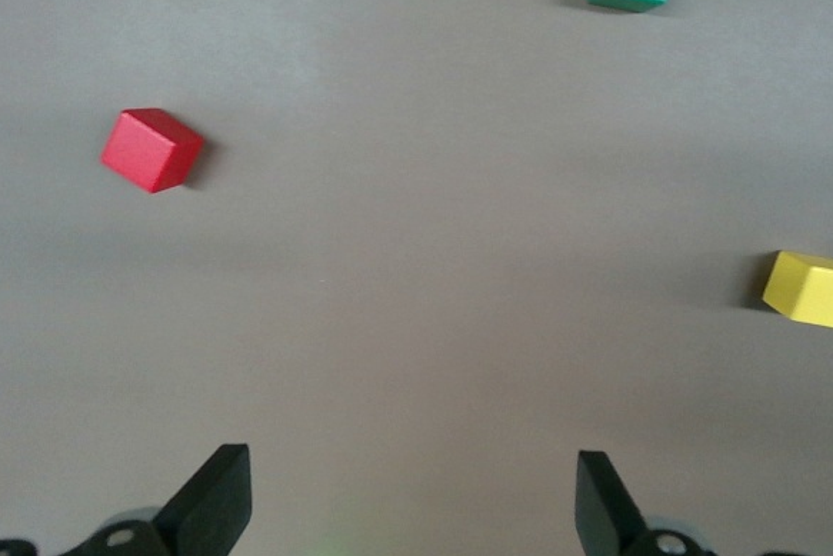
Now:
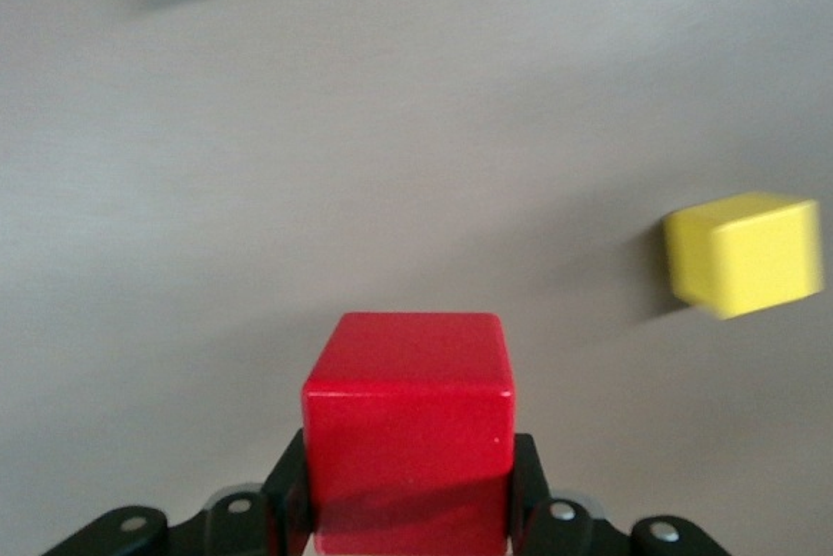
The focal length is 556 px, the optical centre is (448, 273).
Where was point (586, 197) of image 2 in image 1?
[736, 219]
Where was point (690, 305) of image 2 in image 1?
[761, 309]
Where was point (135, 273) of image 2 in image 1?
[466, 145]
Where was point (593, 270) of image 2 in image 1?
[718, 263]
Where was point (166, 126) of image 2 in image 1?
[532, 71]
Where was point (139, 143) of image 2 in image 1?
[512, 74]
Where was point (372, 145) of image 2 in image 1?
[637, 134]
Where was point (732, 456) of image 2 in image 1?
[737, 412]
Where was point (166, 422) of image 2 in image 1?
[433, 239]
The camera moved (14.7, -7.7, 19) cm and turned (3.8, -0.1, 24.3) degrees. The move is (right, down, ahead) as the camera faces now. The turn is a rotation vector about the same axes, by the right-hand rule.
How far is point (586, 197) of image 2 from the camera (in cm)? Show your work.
Match in image 1: (736, 219)
Lens distortion: small
Corrected for the turn = (736, 219) rotated by (-3.8, 0.1, -24.3) degrees = (694, 142)
Disparity in x = 694 − 586 = 108 px
Pixels from centre = 694 − 448 = 246 px
Depth = (focal length × move right − pixels from centre × move ahead) ÷ disparity = (556 × 14.7 − 246 × 19) ÷ 108 = (8173.2 − 4674) ÷ 108 = 3499.2 ÷ 108 = 32.4 cm
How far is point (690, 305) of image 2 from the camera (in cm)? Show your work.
Match in image 1: (761, 309)
Lens distortion: small
Corrected for the turn = (761, 309) rotated by (-3.8, 0.1, -24.3) degrees = (757, 213)
Disparity in y = 213 − 305 = -92 px
Pixels from centre = 213 − 273 = -60 px
Depth = (focal length × move down − pixels from centre × move ahead) ÷ disparity = (556 × (-7.7) − (-60) × 19) ÷ (-92) = (-4281.2 − (-1140)) ÷ (-92) = -3141.2 ÷ (-92) = 34.1 cm
